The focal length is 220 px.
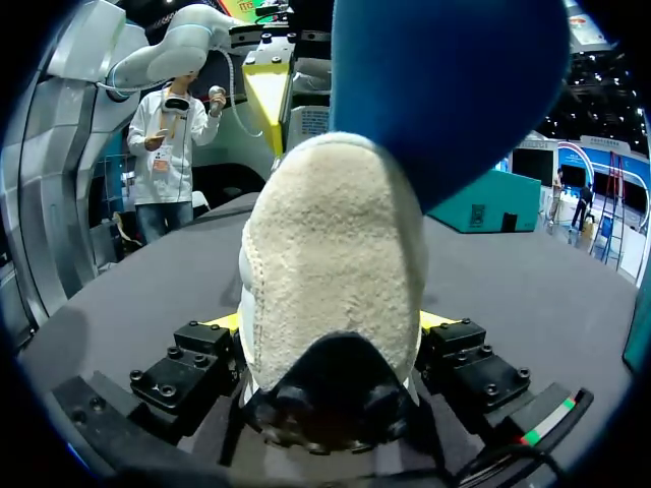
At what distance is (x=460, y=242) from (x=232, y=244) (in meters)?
0.388

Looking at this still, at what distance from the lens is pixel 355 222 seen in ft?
0.187

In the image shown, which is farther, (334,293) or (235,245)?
(235,245)

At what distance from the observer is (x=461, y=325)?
2.91 inches

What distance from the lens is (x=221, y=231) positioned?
39.0cm

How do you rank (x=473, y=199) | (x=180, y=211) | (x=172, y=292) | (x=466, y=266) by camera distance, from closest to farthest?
(x=172, y=292) < (x=466, y=266) < (x=473, y=199) < (x=180, y=211)

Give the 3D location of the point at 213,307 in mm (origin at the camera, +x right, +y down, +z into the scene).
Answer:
(-104, 66, 168)

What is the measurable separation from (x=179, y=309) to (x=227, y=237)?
0.214 m

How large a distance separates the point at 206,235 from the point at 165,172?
2.620 ft

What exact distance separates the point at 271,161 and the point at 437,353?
266.0 centimetres

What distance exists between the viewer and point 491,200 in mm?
356

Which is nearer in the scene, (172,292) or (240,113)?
(172,292)

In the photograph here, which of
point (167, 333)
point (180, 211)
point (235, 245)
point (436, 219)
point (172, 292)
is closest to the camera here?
point (167, 333)

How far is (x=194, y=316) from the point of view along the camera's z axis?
0.152m

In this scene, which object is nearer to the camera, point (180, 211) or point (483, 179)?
point (483, 179)

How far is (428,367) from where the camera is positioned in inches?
2.71

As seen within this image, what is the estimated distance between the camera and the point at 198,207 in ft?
5.036

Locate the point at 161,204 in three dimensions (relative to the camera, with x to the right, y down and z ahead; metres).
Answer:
(-0.855, -0.155, 0.860)

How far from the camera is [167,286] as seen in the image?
191 millimetres

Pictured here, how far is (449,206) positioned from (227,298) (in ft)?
1.497

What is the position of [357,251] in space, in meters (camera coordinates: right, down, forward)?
(0.008, 0.004, 0.057)

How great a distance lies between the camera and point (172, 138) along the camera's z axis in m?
0.801
